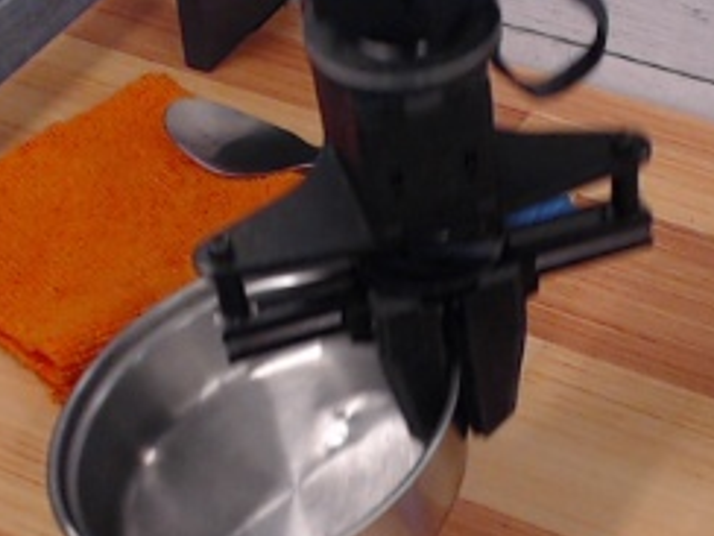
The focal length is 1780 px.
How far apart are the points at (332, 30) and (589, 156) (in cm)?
7.1
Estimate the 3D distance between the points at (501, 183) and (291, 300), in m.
0.05
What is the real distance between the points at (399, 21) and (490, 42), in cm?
1.9
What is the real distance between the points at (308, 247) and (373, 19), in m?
0.06
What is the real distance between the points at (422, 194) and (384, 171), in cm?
1.1
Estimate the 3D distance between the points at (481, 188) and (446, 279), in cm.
3.0
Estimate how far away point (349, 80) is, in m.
0.34
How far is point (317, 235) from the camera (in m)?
0.38
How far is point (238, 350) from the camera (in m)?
0.39
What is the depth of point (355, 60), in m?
0.35
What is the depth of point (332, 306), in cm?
39.3
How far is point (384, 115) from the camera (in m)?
0.36
